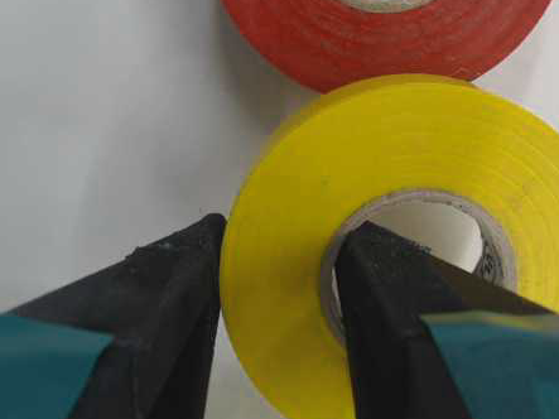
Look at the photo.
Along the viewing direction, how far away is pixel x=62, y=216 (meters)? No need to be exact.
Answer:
0.20 m.
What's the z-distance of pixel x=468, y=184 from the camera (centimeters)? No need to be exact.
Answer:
13 cm.
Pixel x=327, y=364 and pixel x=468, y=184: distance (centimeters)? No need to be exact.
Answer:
4 cm.
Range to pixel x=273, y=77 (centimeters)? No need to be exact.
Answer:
19 cm.
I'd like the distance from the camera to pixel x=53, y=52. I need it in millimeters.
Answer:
189 mm.
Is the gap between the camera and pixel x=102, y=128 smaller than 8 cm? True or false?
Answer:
False.
